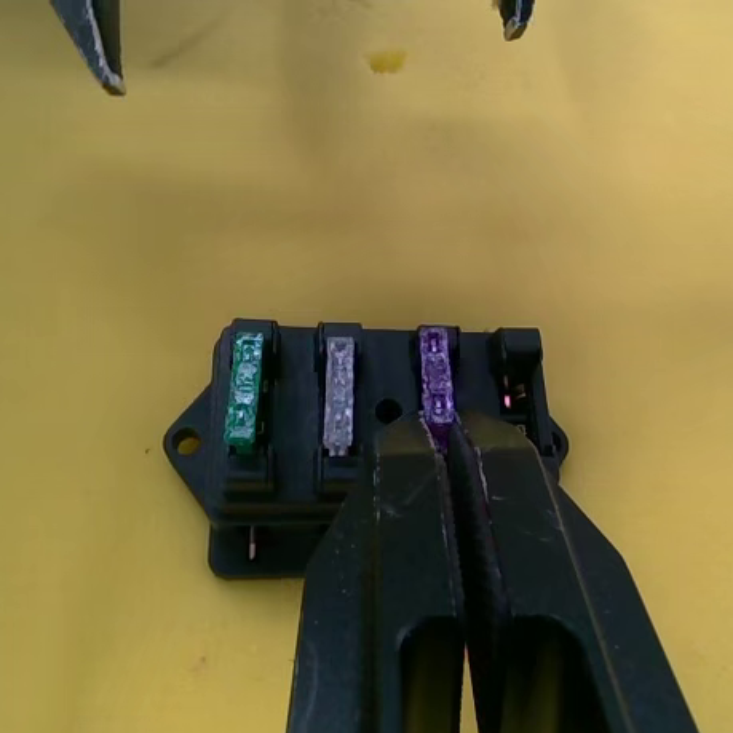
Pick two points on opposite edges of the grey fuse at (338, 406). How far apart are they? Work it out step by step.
Actual size ≈ 2.3 cm
Opposite edges: (337, 456), (341, 336)
Size in the image = √((341 − 337)² + (456 − 336)²) = 120 px
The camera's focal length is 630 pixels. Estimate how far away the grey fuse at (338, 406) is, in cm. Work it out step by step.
Distance = focal length × actual size / size in the image = 630 × 2.3 / 120 = 12.1 cm
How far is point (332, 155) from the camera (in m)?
0.158
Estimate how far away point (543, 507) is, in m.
0.068
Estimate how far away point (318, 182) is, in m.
0.154
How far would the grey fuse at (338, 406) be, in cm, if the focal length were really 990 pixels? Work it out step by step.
Distance = focal length × actual size / size in the image = 990 × 2.3 / 120 = 19.0 cm
